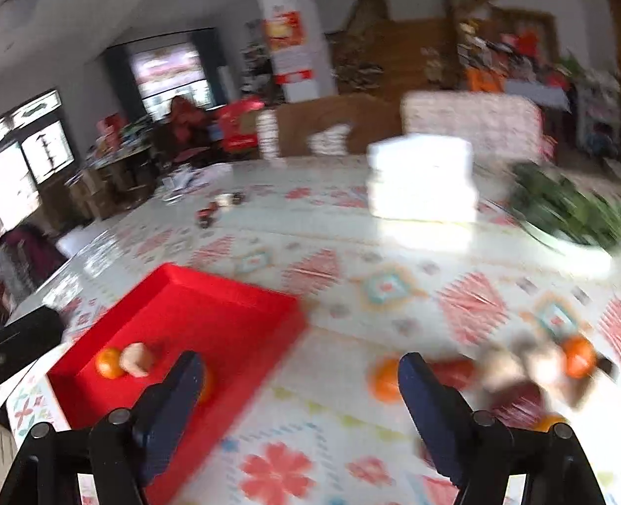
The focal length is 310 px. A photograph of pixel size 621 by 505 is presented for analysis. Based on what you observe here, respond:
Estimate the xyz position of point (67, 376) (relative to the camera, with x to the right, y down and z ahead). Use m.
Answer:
(-0.297, 0.145, 0.259)

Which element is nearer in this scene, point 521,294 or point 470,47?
point 521,294

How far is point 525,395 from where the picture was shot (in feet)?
0.474

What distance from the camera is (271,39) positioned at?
86.48 inches

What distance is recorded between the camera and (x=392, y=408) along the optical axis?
19.4 centimetres

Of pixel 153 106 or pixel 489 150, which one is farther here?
pixel 153 106

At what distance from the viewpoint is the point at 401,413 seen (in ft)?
0.620

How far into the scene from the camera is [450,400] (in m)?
0.074

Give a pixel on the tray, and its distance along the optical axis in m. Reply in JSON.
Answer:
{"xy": [216, 313], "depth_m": 0.319}

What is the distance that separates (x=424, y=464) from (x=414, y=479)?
0.012 meters

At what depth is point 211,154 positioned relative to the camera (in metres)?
3.350

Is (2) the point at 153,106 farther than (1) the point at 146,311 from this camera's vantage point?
Yes

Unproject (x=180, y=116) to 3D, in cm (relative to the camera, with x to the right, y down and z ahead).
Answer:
(-150.8, -163.0, 309.9)

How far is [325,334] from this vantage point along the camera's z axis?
269mm

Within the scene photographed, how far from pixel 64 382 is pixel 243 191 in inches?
20.11

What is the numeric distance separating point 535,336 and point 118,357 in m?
0.405

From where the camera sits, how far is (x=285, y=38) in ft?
7.016

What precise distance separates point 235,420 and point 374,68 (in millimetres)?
3933
